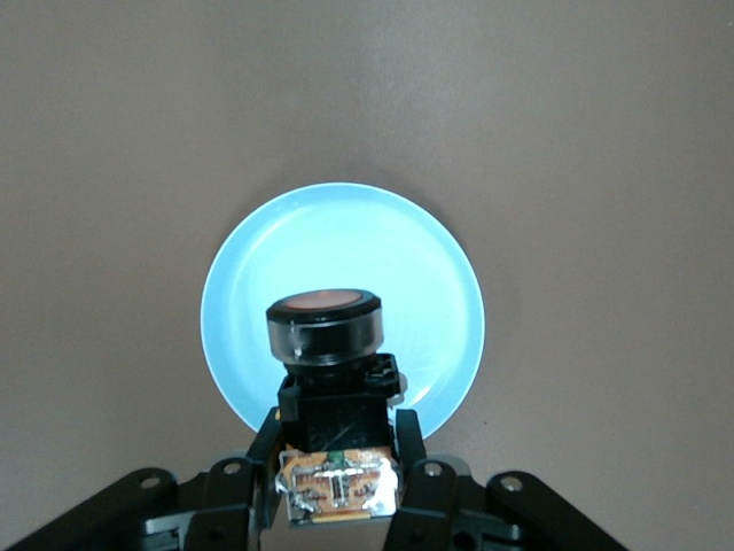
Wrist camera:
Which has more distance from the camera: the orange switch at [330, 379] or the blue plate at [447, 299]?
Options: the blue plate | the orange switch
the blue plate
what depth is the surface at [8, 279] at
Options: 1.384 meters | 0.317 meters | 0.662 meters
0.317 meters
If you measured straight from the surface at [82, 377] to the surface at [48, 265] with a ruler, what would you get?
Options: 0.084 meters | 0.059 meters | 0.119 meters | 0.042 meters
0.084 meters
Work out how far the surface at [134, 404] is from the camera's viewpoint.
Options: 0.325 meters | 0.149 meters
0.325 meters
